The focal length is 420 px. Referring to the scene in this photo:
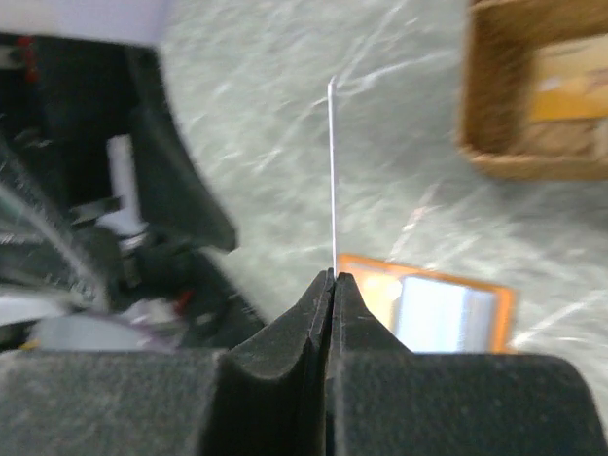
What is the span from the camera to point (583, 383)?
3.0cm

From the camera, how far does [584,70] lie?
263 millimetres

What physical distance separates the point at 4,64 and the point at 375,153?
265 mm

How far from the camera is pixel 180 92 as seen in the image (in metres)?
0.600

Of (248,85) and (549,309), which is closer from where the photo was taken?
(549,309)

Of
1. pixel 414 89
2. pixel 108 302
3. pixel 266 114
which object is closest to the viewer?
pixel 108 302

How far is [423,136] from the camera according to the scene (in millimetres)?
347

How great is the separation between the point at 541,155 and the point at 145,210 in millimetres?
263

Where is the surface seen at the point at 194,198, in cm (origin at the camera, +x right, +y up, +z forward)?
(-5.7, 1.5, 22.9)

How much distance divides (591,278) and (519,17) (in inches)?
6.98

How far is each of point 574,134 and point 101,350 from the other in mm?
657

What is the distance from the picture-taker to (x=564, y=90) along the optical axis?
0.271m

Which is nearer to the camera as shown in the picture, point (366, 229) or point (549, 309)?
point (549, 309)

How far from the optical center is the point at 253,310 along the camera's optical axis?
0.470 meters

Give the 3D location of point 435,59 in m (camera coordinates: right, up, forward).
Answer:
(0.111, 0.142, 0.345)

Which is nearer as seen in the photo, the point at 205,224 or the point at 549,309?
the point at 205,224

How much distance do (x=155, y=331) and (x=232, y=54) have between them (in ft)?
1.206

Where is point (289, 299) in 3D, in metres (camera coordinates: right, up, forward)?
(-0.014, -0.073, 0.435)

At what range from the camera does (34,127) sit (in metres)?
0.217

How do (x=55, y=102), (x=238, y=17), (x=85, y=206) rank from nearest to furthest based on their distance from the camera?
1. (x=55, y=102)
2. (x=85, y=206)
3. (x=238, y=17)

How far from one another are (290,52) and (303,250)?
21.6 cm

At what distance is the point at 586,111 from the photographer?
261 mm

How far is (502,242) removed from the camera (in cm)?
29.8
